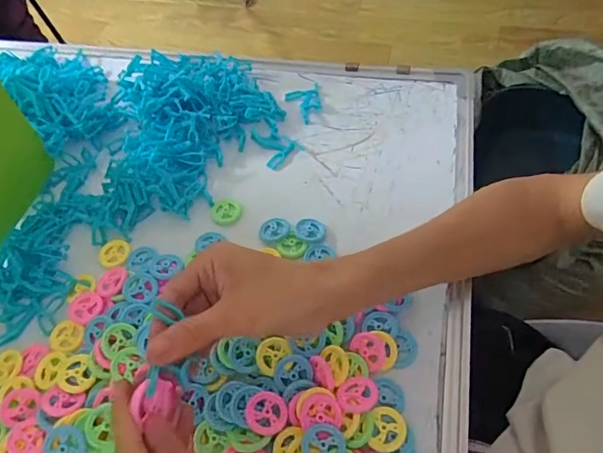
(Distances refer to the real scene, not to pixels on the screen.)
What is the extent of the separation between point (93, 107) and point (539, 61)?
0.818 meters

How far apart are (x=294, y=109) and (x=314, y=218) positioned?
0.153 m

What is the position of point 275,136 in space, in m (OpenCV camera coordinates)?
(-0.029, -0.100, 0.511)

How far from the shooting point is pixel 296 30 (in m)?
1.454

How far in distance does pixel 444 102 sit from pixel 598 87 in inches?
16.29

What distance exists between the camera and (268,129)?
1.687 ft

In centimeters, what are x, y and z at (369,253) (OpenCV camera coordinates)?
(4.8, 1.9, 32.4)

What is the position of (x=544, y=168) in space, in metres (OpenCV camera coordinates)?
(0.452, -0.108, 0.868)

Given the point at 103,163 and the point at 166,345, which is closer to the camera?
the point at 166,345

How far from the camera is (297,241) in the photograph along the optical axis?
0.432 m

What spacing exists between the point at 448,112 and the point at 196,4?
125.1cm

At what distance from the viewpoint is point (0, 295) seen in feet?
1.354

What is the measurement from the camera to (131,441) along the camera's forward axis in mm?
237

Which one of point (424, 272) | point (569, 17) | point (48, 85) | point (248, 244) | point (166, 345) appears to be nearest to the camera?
point (166, 345)

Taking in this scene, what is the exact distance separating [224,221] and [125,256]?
0.100 m

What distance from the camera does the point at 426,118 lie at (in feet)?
1.677

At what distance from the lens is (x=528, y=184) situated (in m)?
0.386

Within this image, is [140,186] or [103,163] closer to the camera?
[140,186]

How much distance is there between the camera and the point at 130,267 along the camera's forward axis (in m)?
0.434

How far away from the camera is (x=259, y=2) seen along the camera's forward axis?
1498 millimetres

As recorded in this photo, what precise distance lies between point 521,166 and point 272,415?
743 mm

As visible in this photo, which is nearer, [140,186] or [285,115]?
[140,186]

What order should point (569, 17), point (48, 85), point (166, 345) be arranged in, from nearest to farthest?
1. point (166, 345)
2. point (48, 85)
3. point (569, 17)
